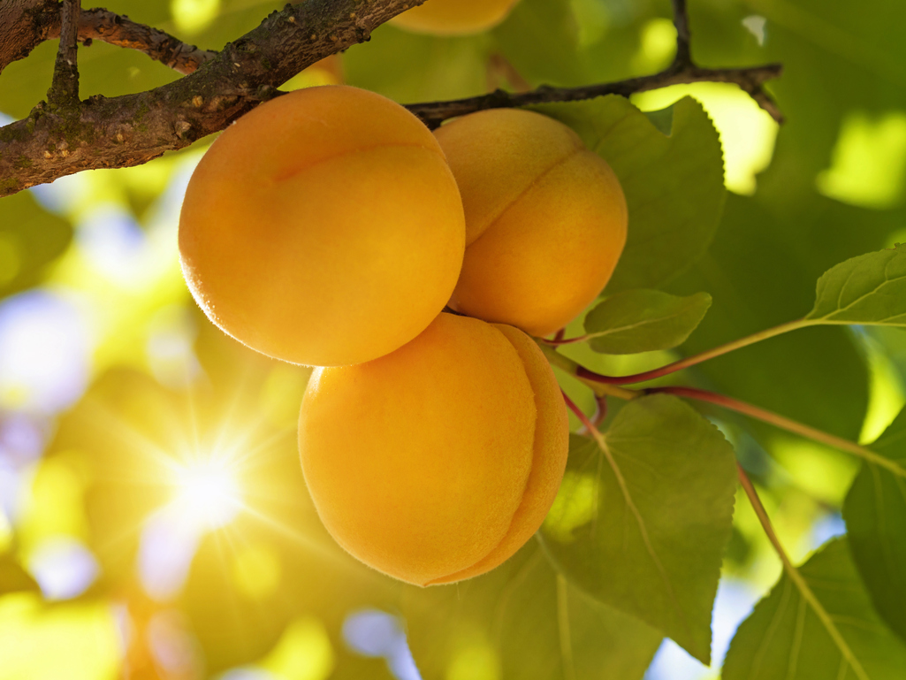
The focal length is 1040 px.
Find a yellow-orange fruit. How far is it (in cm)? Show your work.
Position in the image: (323, 227)
Endpoints: (187, 280), (451, 178)
Size in the image = √((451 − 187)² + (280 − 178)²) = 283 px
Physical size ≈ 4.1 cm
Distance = focal length × physical size ÷ size in the image = 1040 × 4.1 ÷ 283 = 15.1 cm
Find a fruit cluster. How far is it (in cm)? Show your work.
Position in the image: (376, 296)
Endpoints: (338, 87), (491, 567)
Size in the image = √((491 − 338)² + (567 − 87)²) = 504 px
Physical size ≈ 7.9 cm
Distance = focal length × physical size ÷ size in the image = 1040 × 7.9 ÷ 504 = 16.3 cm
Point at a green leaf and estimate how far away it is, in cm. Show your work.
Position in the image: (650, 517)
Endpoints: (643, 397), (656, 627)
Size in the image = √((656 − 643)² + (627 − 397)²) = 230 px
Physical size ≈ 4.6 cm
Distance = focal length × physical size ÷ size in the image = 1040 × 4.6 ÷ 230 = 20.8 cm
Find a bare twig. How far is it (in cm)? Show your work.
Position in the image: (621, 88)
Endpoints: (409, 108), (779, 66)
Size in the image = √((779 − 409)² + (108 − 66)²) = 372 px
Physical size ≈ 8.0 cm
Distance = focal length × physical size ÷ size in the image = 1040 × 8.0 ÷ 372 = 22.4 cm
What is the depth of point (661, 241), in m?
0.235
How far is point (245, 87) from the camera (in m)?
0.157
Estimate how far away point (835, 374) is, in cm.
29.3
